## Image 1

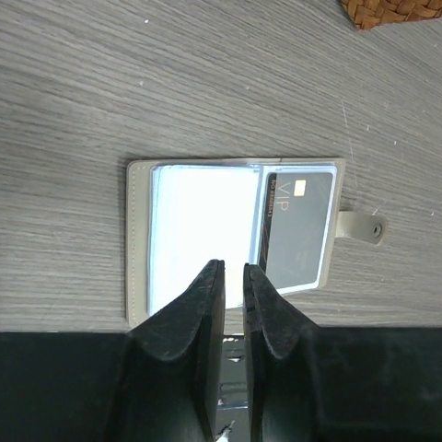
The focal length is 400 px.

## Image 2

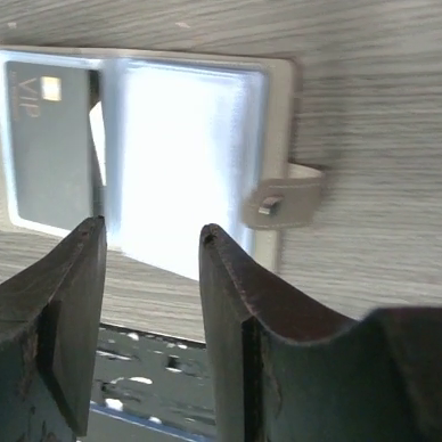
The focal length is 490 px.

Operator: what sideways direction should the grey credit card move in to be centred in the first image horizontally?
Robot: left
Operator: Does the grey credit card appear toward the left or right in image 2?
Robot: left
